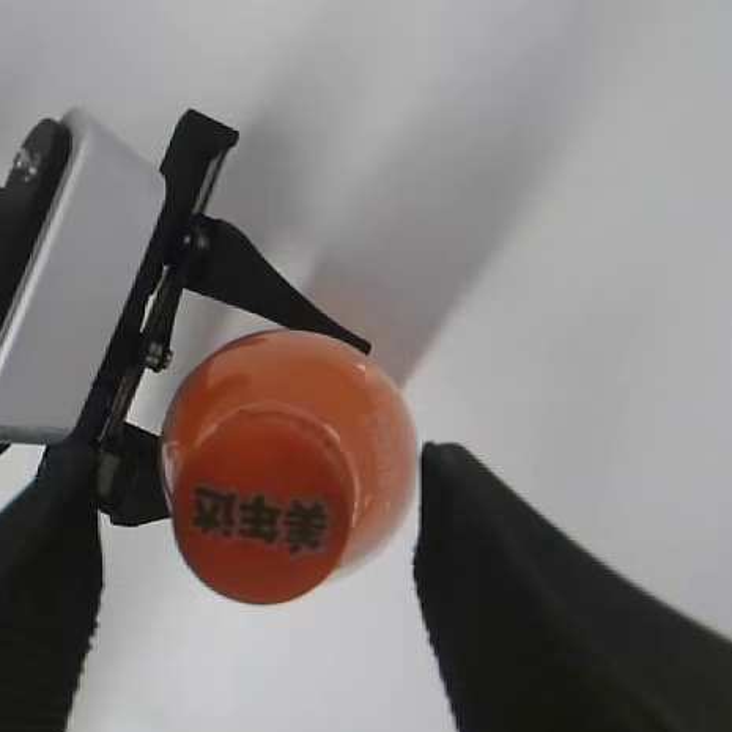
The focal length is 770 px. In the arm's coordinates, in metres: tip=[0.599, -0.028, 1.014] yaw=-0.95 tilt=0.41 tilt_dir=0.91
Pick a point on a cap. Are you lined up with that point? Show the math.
Cap: at (257, 512)
Going straight down, the gripper lands at: (260, 510)
Gap right in the image ≈ -0.001 m
Gap up in the image ≈ 0.001 m
Image right, in the arm's axes = (cos(yaw), sin(yaw)) = (cos(-0.95), sin(-0.95)) = (0.582, -0.813)
Image up, in the arm's axes = (-sin(yaw), cos(yaw)) = (0.813, 0.582)
Move = gap right × image right + gap up × image up = -0.001 × (0.582, -0.813) + 0.001 × (0.813, 0.582) = (0.000, 0.001) m
Goal = tip + move = (0.599, -0.028) + (0.000, 0.001) = (0.599, -0.027) m
Length of the move = √(0.000² + 0.001²) = 0.001 m
Lined up (within 0.02 m)? 0.001 < 0.02, so yes
